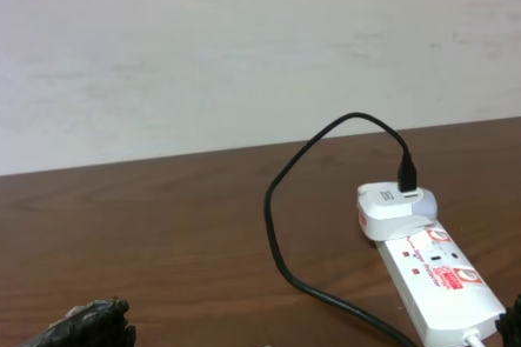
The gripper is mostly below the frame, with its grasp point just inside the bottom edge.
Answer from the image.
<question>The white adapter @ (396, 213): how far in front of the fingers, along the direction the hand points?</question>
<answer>23.2 centimeters or so.</answer>
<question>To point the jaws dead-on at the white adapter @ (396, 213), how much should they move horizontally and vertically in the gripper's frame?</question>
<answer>You'd move 7.8 centimeters right and 8.5 centimeters down.</answer>
